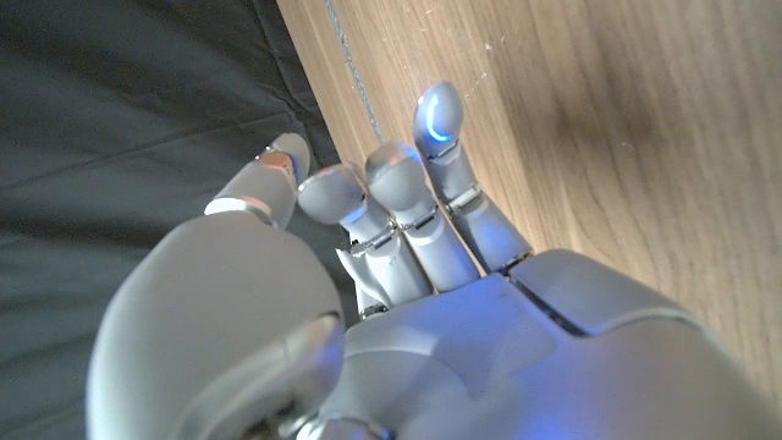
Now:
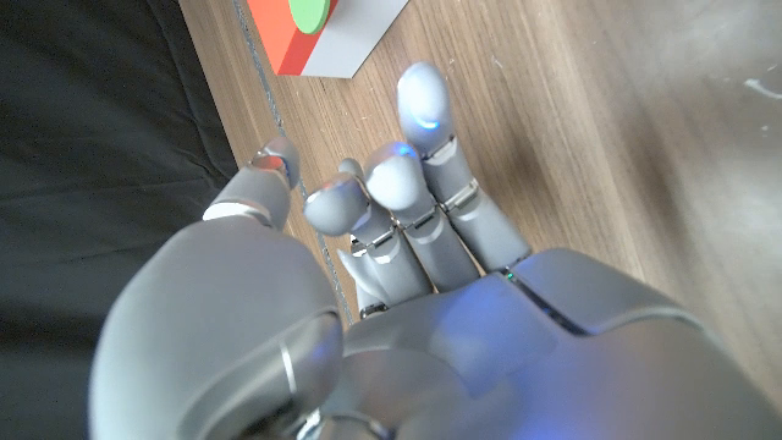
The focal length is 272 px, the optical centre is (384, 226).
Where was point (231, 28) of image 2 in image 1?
out of view
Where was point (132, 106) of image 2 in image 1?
[219, 46]
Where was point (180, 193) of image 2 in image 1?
[268, 129]
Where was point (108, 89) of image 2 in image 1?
[198, 32]
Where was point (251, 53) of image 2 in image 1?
out of view
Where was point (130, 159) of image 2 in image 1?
[226, 100]
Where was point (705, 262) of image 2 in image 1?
out of view
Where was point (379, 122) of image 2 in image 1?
[448, 19]
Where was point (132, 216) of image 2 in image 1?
[235, 153]
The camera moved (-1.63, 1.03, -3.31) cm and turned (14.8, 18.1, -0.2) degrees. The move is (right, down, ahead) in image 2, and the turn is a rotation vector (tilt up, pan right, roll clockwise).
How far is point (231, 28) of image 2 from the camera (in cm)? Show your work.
Match in image 1: out of view, so can't triangulate
Depth ≈ 44.7 cm
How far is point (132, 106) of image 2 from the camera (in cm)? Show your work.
Match in image 1: (219, 46)
Lens distortion: small, but non-square pixels can throw off triangulation
Depth ≈ 52.6 cm
